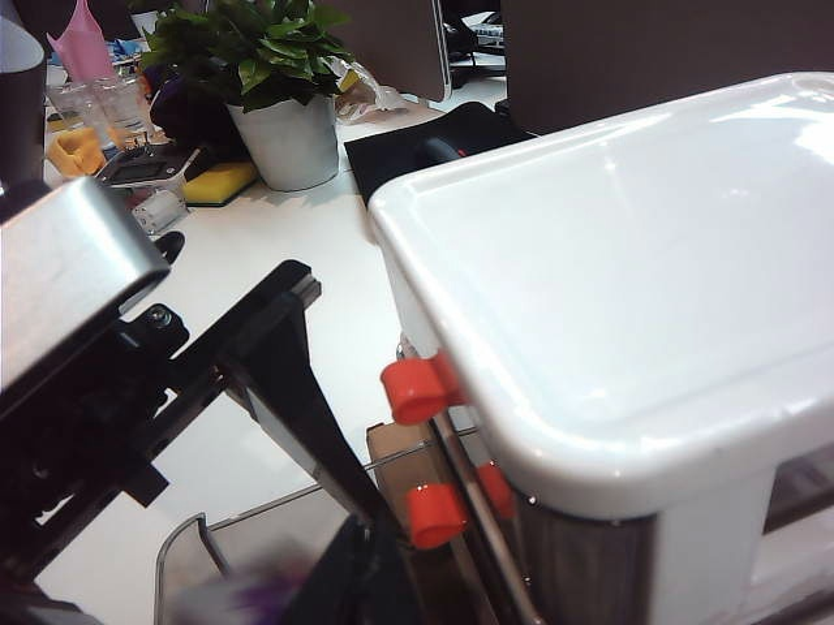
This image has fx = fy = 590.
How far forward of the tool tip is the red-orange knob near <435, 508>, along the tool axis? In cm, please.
5.9 cm ahead.
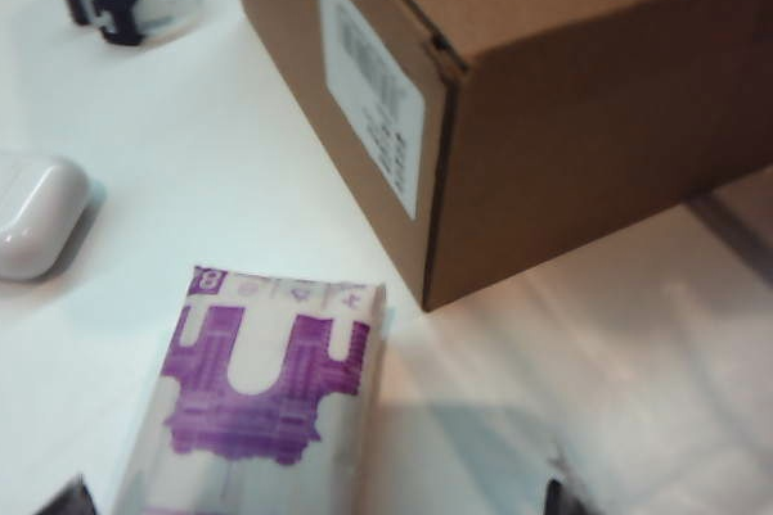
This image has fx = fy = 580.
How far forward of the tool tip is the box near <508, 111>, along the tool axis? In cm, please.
5.4 cm ahead.
